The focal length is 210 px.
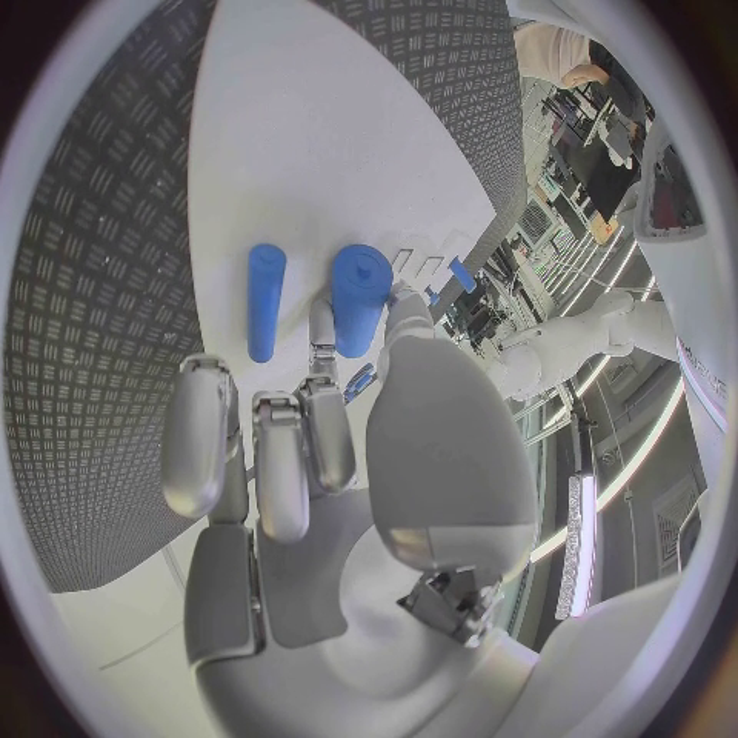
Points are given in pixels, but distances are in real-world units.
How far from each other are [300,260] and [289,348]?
0.065 metres

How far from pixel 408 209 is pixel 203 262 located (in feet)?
0.399

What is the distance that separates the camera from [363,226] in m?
0.108

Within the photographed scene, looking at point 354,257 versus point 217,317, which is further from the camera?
point 354,257

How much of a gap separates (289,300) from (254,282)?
0.127ft

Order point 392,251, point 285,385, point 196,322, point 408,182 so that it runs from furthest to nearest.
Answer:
point 285,385, point 392,251, point 408,182, point 196,322

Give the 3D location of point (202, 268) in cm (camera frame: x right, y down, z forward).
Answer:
(-6.0, -3.0, 6.0)

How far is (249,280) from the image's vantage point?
0.074m

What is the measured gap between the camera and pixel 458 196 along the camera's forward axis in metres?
0.150

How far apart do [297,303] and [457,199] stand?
0.519 ft

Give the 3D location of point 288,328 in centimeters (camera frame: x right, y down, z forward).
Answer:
(-4.8, -2.1, 12.9)

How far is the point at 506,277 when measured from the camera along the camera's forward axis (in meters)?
0.653

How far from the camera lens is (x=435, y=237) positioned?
180 mm

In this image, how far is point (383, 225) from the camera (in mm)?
118

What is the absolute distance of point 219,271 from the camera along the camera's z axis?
0.067 m

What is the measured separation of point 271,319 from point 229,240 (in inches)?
1.34

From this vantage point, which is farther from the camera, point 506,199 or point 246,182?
point 506,199

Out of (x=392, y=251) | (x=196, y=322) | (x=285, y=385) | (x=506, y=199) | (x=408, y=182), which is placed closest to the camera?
(x=196, y=322)

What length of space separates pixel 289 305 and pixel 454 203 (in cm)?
16.0

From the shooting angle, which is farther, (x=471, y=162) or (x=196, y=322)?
(x=471, y=162)

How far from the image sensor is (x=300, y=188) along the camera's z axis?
0.219ft

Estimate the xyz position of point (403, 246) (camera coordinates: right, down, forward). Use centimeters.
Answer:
(2.9, -6.8, 13.2)

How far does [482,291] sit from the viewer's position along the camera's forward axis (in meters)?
1.498
